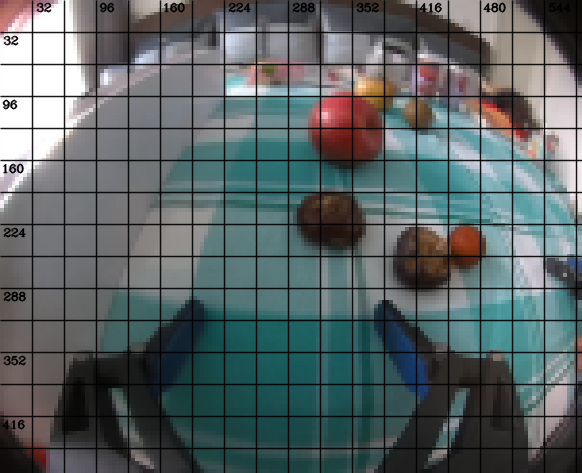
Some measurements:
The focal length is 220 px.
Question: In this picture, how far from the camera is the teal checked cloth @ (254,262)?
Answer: roughly 13.4 centimeters

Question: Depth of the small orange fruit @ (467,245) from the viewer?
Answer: roughly 11.4 centimeters

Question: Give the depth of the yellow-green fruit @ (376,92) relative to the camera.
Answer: roughly 26.4 centimeters

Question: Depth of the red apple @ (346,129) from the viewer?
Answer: roughly 15.4 centimeters

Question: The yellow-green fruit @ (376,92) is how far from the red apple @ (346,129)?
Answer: roughly 19.6 centimeters

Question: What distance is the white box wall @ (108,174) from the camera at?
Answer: roughly 10.6 centimeters

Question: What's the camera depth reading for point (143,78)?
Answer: roughly 11.5 centimeters

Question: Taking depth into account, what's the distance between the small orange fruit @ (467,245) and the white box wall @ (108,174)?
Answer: roughly 23.8 centimeters

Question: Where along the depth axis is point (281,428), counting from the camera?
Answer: roughly 7.8 centimeters

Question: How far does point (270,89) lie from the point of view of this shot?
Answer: roughly 35.2 centimeters

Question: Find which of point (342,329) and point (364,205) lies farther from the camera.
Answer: point (364,205)

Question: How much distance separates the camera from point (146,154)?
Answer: roughly 14.5 centimeters

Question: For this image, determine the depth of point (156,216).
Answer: roughly 15.8 centimeters

